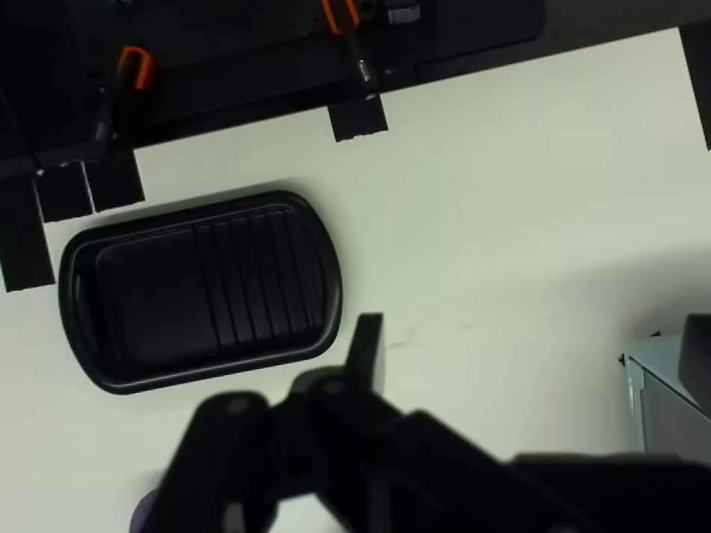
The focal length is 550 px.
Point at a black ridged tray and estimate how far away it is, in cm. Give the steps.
Location: (198, 293)
Opposite edges: (62, 322), (338, 264)
Span in pixels = √((338 - 62)² + (322 - 264)²) = 282 px
Real span ≈ 25.8 cm
Distance = focal length · real span / span in pixels = 550 · 25.8 / 282 = 50.3 cm
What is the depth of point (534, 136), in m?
0.500
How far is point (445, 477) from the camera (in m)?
0.084
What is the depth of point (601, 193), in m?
0.502
